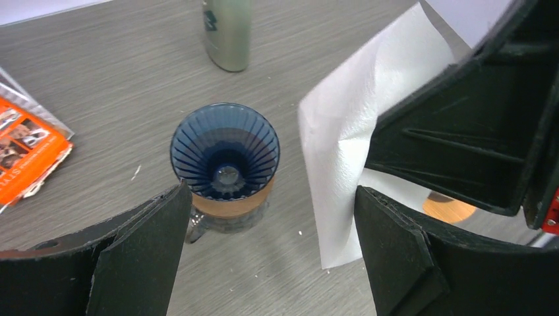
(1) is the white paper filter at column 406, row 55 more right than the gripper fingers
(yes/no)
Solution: yes
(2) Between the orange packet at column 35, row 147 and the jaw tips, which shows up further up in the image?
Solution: The orange packet at column 35, row 147 is further up in the image.
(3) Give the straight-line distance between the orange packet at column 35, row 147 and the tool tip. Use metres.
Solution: roughly 0.360 m
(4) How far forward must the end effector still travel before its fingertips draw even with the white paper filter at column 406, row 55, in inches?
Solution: 1.3 in ahead.
